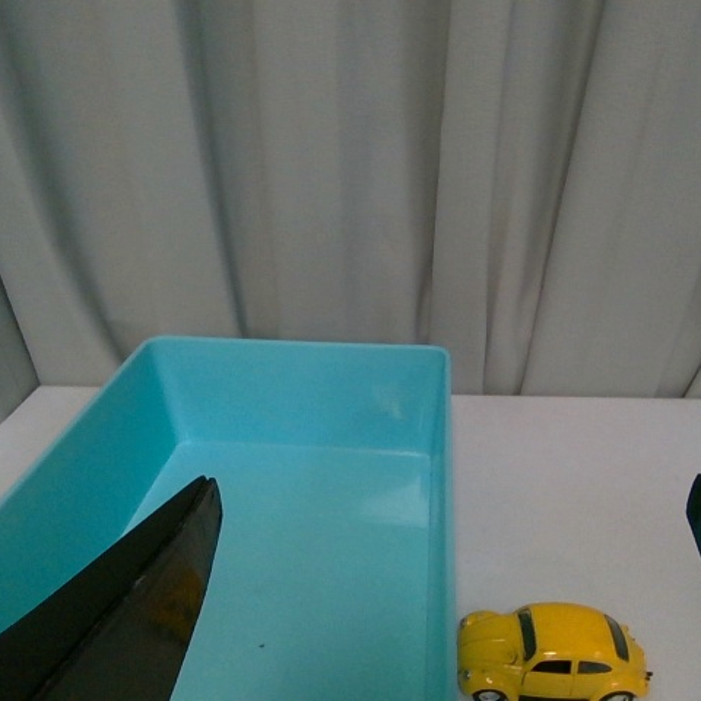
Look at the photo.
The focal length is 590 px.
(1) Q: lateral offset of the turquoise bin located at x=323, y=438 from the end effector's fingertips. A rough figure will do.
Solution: That's 7 centimeters to the left.
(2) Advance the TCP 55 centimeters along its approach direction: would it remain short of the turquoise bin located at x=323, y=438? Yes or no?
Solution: no
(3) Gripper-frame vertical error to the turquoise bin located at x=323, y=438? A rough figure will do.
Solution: You'd move 23 centimeters down.
